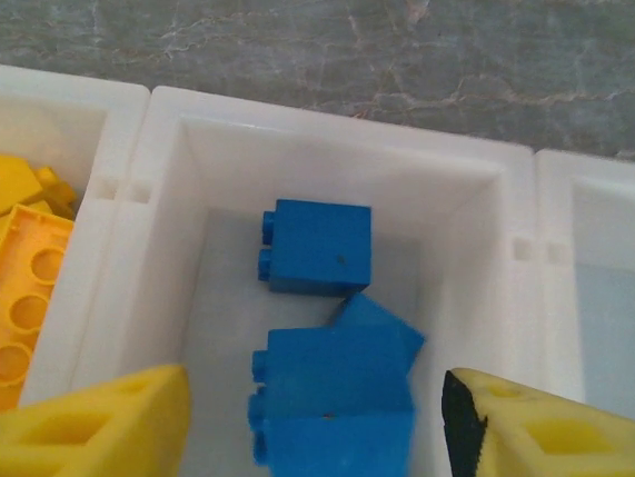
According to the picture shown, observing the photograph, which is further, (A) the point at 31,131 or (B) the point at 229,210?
(B) the point at 229,210

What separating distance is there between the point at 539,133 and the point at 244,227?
0.17 m

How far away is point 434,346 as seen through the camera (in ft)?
0.56

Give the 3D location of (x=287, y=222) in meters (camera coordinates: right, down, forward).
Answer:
(-0.012, -0.006, 0.169)

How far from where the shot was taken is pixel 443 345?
0.16 m

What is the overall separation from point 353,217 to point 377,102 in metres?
0.09

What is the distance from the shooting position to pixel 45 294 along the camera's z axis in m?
0.14

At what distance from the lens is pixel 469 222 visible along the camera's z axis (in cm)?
15.2

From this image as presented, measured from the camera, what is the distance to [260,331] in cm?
18.7

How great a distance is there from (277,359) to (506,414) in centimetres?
6.8

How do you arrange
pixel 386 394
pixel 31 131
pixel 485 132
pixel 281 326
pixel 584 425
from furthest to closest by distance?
pixel 485 132, pixel 281 326, pixel 31 131, pixel 386 394, pixel 584 425

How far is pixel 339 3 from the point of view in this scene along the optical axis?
247mm

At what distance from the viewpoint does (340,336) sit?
0.428 feet

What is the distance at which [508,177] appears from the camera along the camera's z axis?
0.441 ft

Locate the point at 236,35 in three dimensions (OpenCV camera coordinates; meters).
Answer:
(-0.044, -0.110, 0.233)

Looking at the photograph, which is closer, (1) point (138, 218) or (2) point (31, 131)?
(1) point (138, 218)

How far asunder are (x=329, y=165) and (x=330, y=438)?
0.08m

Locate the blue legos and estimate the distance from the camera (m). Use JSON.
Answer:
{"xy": [335, 420], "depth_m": 0.113}
